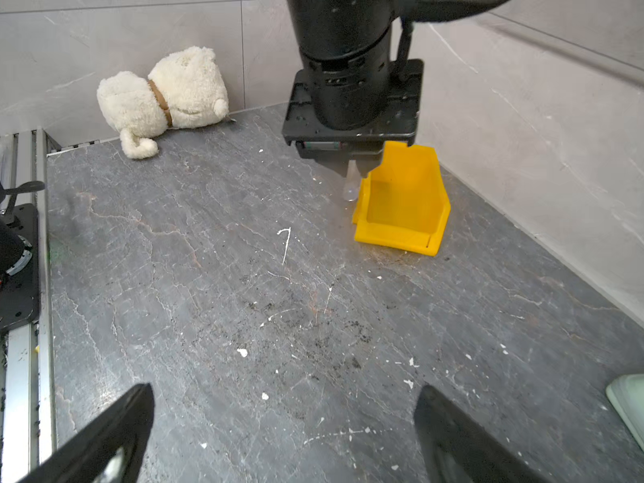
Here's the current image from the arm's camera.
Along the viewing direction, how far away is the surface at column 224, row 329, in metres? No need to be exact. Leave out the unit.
0.32

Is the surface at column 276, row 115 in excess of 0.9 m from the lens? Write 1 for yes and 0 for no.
0

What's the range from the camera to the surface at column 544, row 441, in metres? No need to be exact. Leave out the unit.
0.32

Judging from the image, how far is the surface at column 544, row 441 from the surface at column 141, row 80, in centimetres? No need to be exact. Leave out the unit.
76

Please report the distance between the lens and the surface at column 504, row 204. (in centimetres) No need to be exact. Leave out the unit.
56

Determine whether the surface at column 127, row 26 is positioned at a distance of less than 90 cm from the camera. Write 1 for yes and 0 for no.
1

